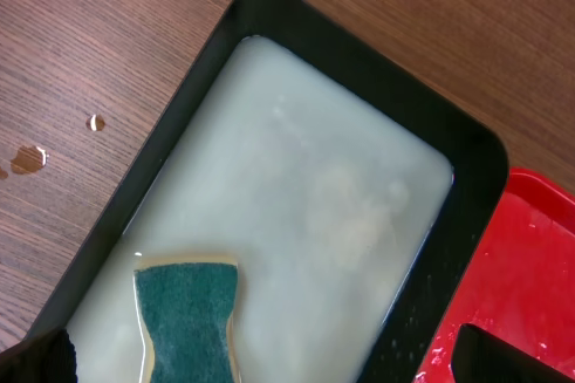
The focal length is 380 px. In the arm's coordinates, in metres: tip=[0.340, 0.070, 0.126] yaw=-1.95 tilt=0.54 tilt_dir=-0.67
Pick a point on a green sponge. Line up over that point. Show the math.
Green sponge: pixel (186, 291)
Where the gripper would land: (227, 288)
Error right in the picture ≈ -0.021 m
Error up in the picture ≈ -0.001 m
Picture right, in the arm's axes = (cos(yaw), sin(yaw)) = (cos(-1.95), sin(-1.95)) = (-0.370, -0.929)
Picture up, in the arm's axes = (-sin(yaw), cos(yaw)) = (0.929, -0.370)
Move = error right · picture right + error up · picture up = -0.021 · (-0.370, -0.929) + (-0.001) · (0.929, -0.370) = (0.007, 0.020) m
New position = tip + move = (0.340, 0.070) + (0.007, 0.020) = (0.347, 0.090) m
Length of the move = √(0.007² + 0.020²) = 0.021 m
Lined up before the move (within 0.02 m)? 0.021 ≥ 0.02, so no
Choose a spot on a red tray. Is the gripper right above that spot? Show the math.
Red tray: pixel (548, 291)
Where the gripper would land: (227, 288)
Error right in the picture ≈ 0.232 m
Error up in the picture ≈ -0.010 m
Picture right, in the arm's axes = (cos(yaw), sin(yaw)) = (cos(-1.95), sin(-1.95)) = (-0.370, -0.929)
Picture up, in the arm's axes = (-sin(yaw), cos(yaw)) = (0.929, -0.370)
Move = error right · picture right + error up · picture up = 0.232 · (-0.370, -0.929) + (-0.010) · (0.929, -0.370) = (-0.095, -0.212) m
New position = tip + move = (0.340, 0.070) + (-0.095, -0.212) = (0.245, -0.142) m
Length of the move = √((-0.095)² + (-0.212)²) = 0.232 m
Lined up (within 0.02 m)? 0.232 ≥ 0.02, so no
